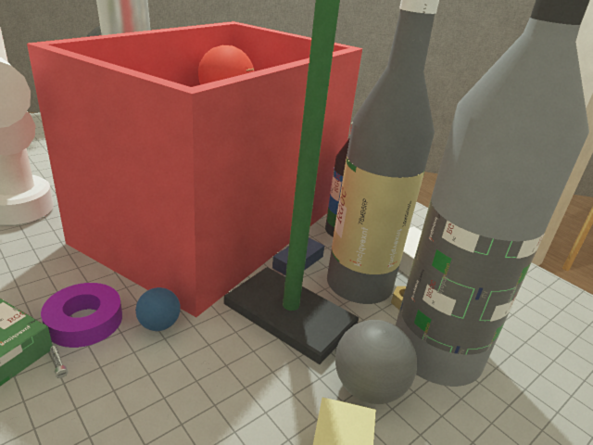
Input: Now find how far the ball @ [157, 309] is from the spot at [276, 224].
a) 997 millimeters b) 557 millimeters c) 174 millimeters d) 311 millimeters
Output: c
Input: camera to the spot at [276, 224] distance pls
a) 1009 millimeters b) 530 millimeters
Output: b
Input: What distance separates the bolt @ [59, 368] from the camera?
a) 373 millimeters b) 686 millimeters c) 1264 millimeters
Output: a
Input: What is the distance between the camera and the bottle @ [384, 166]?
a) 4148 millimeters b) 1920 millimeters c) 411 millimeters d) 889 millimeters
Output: c
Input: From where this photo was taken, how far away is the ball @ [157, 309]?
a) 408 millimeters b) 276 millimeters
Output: a
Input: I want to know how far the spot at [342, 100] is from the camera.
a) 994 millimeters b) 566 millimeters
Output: b
